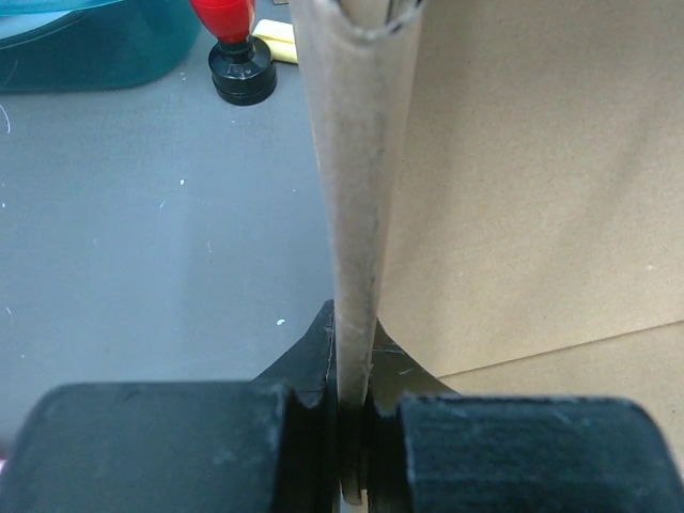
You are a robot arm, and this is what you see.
nearer item, the spot at (175, 125) vs the spot at (73, 301): the spot at (73, 301)
the spot at (540, 189) depth estimate: 13.5 cm
line length the spot at (488, 363) to the spot at (540, 189): 9.6 cm
the spot at (70, 155) camera range: 25.6 cm
the spot at (488, 363) depth estimate: 19.7 cm
